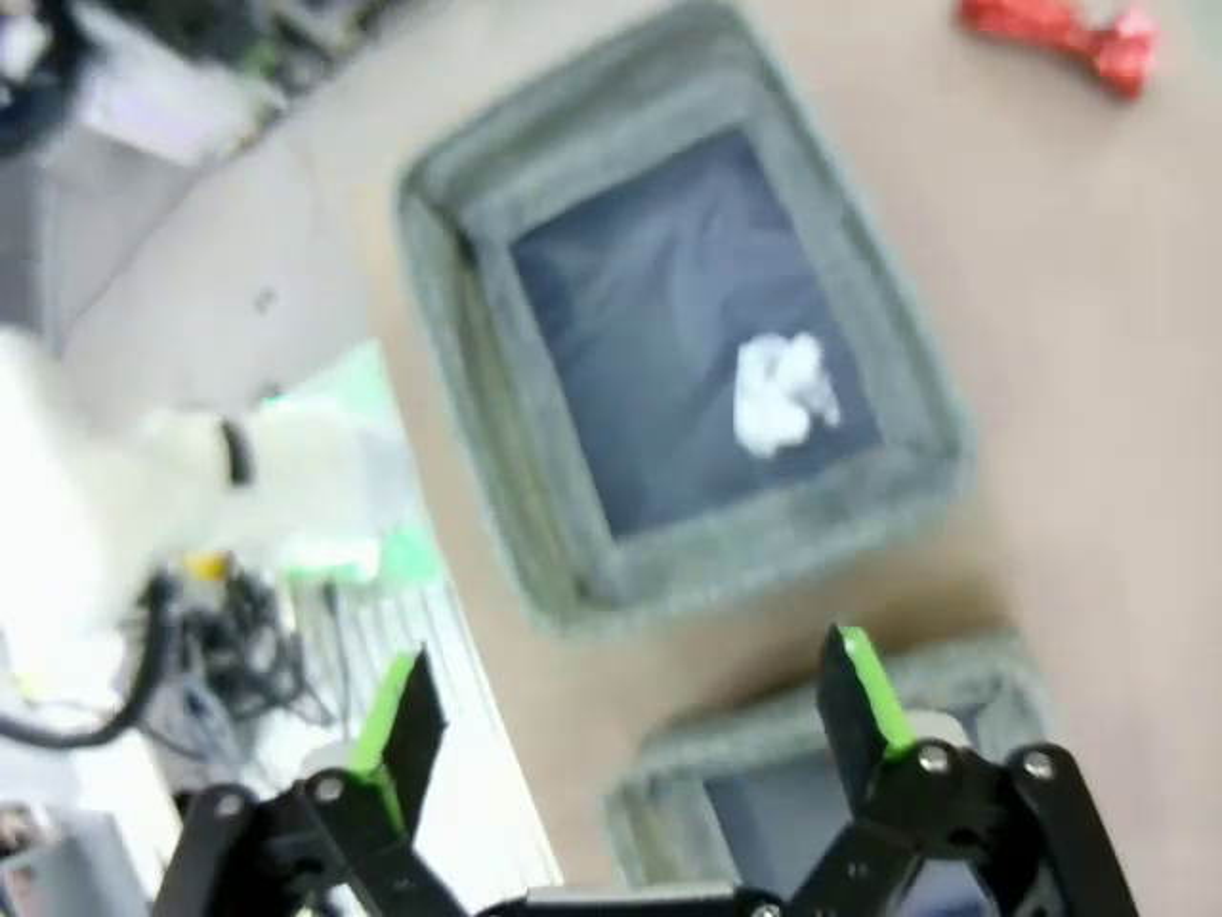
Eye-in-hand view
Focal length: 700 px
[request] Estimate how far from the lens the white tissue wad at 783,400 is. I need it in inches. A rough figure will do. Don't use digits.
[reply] fourteen inches
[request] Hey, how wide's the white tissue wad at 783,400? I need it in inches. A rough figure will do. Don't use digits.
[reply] two inches
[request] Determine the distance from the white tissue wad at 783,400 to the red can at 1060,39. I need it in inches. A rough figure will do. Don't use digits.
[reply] eleven inches
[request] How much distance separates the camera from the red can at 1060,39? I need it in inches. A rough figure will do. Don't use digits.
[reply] ten inches
